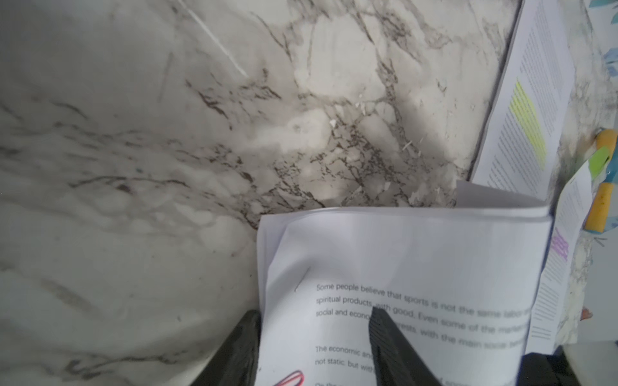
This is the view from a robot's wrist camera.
- move to the page @ (513, 166) in tool frame: 21.6 cm to the right / 1.1 cm up / 15.8 cm forward
